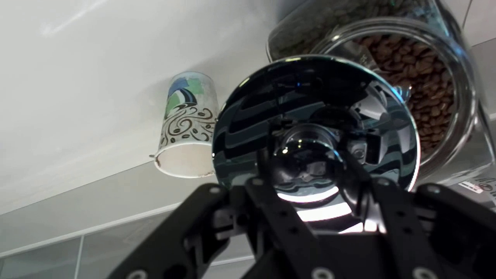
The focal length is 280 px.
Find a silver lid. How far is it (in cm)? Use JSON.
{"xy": [248, 116], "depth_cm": 18.1}
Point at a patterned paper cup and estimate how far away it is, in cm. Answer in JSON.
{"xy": [188, 112], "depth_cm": 32.1}
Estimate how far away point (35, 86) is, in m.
0.354
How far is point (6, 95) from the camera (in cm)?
36.2
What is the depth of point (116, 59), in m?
0.330
